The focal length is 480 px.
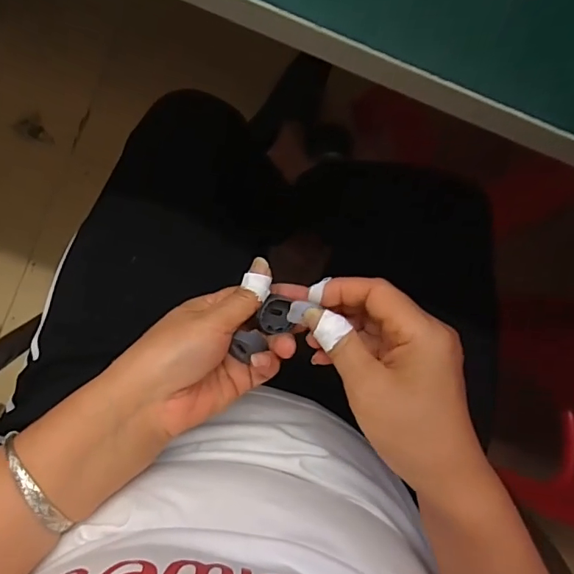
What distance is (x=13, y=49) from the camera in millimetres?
869

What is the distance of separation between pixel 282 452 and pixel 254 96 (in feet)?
2.51

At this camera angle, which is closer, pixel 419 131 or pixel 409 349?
pixel 409 349

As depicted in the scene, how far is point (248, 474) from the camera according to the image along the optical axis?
30.8cm

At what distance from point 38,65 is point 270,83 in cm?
43.3

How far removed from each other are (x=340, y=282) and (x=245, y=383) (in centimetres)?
9.5

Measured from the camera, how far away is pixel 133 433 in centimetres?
26.6

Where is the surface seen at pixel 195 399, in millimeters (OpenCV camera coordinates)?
(-57, 69, 286)

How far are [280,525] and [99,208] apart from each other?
352mm

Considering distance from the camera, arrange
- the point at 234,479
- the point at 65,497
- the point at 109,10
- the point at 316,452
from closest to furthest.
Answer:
the point at 65,497, the point at 234,479, the point at 316,452, the point at 109,10

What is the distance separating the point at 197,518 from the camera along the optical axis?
27.4 centimetres

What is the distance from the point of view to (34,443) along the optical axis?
25.3 cm

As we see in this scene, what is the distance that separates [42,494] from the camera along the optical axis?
0.24 metres

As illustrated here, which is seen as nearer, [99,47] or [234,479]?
[234,479]

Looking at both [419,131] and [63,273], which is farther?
[419,131]

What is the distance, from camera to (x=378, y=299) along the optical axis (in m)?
0.28

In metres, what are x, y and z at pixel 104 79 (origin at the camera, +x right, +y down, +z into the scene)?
(-0.352, -0.395, 0.925)

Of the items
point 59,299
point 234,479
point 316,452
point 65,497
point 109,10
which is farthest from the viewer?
point 109,10

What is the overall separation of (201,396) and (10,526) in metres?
0.13

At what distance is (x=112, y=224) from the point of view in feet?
1.63

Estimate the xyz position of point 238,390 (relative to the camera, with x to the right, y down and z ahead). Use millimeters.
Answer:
(-33, 71, 319)

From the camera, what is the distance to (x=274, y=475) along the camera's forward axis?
1.019ft

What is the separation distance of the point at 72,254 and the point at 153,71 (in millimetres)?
604
